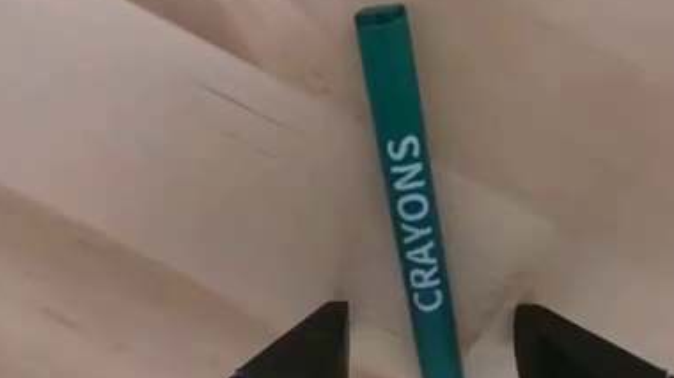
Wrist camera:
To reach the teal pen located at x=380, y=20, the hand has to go left.
